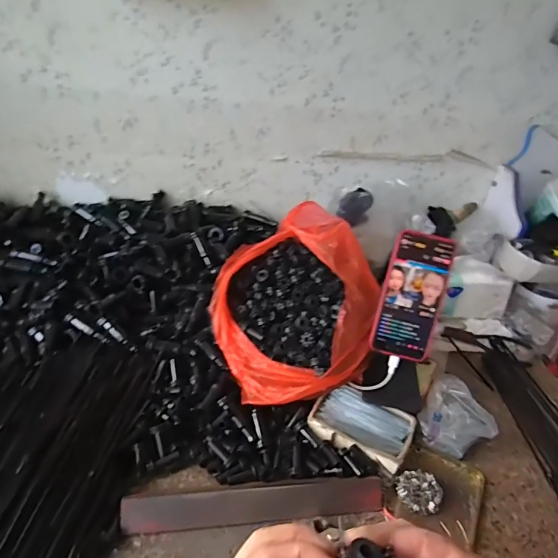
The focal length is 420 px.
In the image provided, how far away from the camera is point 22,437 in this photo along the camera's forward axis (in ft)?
1.490

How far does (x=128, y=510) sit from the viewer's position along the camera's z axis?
17.21 inches

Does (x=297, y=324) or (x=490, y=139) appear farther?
(x=490, y=139)

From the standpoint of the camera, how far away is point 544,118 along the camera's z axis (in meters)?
0.849

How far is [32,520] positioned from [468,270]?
70.9 centimetres

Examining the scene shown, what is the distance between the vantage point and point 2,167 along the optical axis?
0.756 meters

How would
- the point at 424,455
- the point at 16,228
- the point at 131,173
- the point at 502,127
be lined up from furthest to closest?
the point at 502,127 → the point at 131,173 → the point at 16,228 → the point at 424,455

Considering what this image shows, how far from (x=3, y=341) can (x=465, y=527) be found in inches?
24.81

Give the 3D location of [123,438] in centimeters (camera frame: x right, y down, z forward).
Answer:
(-18.0, 18.6, 49.0)

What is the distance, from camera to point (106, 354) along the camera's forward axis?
21.80 inches

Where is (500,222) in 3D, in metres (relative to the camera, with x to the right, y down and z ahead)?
(0.457, -0.115, 0.867)

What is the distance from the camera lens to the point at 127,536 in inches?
17.00

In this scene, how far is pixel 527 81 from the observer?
0.818 m

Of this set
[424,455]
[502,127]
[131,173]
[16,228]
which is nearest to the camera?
[424,455]

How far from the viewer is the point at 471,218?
840mm

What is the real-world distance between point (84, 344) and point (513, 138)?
882 mm

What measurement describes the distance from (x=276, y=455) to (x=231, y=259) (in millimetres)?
287

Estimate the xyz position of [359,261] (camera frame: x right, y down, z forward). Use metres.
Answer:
(0.115, -0.023, 0.601)

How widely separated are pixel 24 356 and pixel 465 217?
31.40 inches

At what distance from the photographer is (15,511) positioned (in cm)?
39.7

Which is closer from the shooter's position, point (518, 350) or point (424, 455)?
point (424, 455)

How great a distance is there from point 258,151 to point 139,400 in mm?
491

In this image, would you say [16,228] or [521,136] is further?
[521,136]
